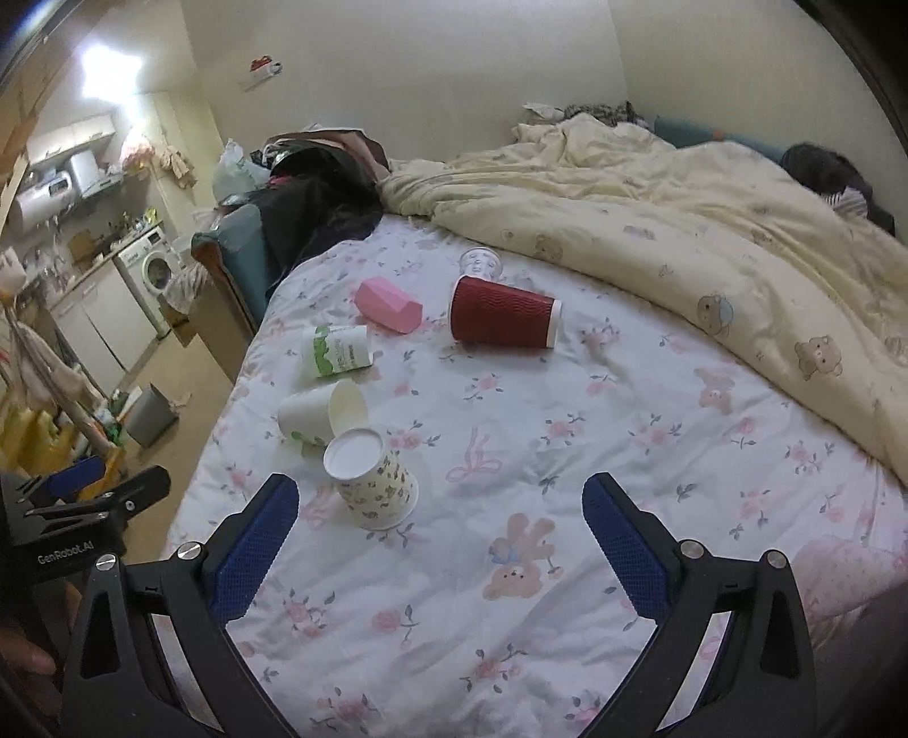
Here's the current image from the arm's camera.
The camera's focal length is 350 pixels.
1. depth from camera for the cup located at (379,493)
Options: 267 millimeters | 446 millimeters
267 millimeters
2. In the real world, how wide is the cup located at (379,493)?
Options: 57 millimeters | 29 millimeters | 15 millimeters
57 millimeters
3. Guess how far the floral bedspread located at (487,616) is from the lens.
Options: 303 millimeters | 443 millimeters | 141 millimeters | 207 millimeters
207 millimeters
